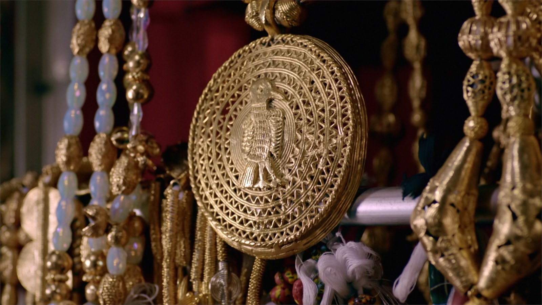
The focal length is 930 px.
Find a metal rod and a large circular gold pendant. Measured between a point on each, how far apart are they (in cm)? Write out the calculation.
Metal rod: at (402, 209), depth ≈ 37.3 cm
Large circular gold pendant: at (278, 145), depth ≈ 40.6 cm
Offset in the image plane ≈ 5.6 cm
Depth offset = 40.6 - 37.3 = 3.3 cm
Straight-line distance = √(offset in the image plane² + depth offset²) = √(5.6² + 3.3²) = 6.5 cm
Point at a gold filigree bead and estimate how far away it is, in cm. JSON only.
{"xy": [513, 36], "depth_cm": 33.4}
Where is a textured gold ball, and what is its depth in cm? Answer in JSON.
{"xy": [476, 37], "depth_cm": 34.1}
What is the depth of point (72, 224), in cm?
50.2
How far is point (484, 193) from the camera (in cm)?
34.8
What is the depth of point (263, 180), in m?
0.405
